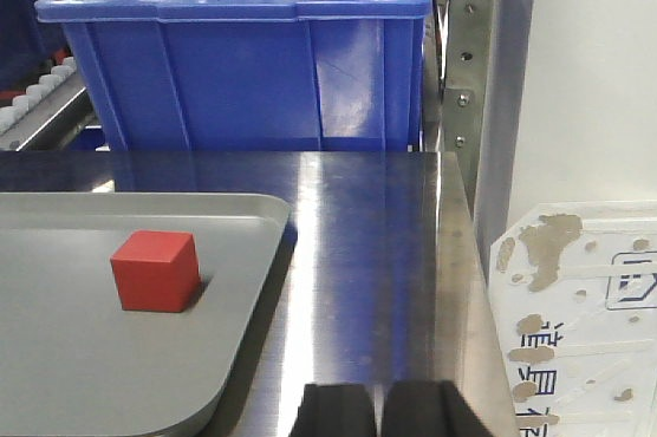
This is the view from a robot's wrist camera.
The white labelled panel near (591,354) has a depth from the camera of 36 inches.
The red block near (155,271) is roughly 2 inches across.
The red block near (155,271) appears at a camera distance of 12 inches.
